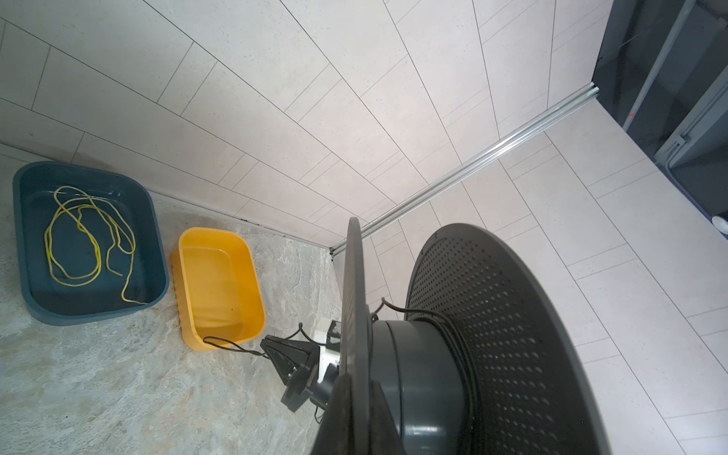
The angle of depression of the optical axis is 22 degrees.
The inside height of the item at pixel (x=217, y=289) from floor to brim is 2.4 inches.
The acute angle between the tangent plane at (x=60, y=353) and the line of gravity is 90 degrees.
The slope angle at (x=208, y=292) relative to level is 2 degrees.
